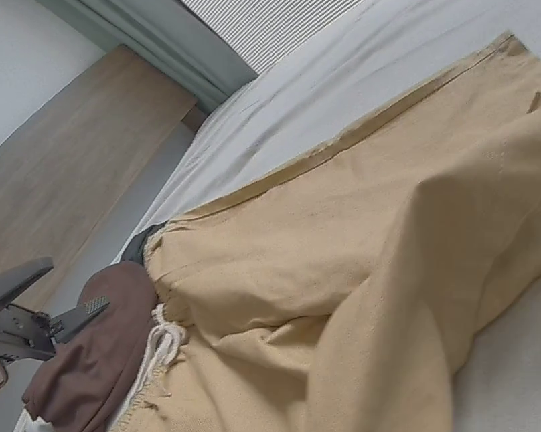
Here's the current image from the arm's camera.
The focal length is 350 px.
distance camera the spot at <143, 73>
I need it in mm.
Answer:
Around 1314 millimetres
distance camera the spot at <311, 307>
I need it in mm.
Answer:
Around 193 millimetres
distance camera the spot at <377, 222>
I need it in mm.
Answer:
Around 227 millimetres
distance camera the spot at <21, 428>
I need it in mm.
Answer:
Around 533 millimetres
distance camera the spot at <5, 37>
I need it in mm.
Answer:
Around 1032 millimetres
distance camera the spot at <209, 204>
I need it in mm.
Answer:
Around 454 millimetres
